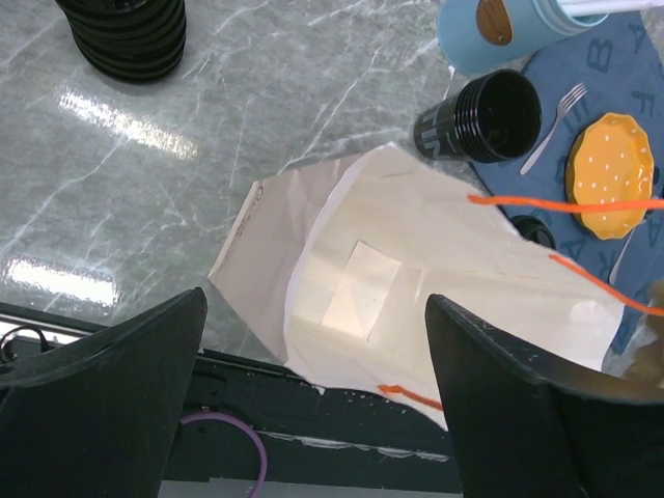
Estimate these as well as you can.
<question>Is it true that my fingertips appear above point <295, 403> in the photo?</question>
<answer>Yes.</answer>
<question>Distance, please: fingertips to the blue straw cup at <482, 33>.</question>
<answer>It's 438 millimeters.</answer>
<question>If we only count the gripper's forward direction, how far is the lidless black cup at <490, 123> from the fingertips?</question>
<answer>327 millimeters.</answer>
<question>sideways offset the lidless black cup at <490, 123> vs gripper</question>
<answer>184 millimeters right, roughly.</answer>
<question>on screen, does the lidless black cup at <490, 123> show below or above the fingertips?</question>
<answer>The lidless black cup at <490, 123> appears above the fingertips in the image.</answer>
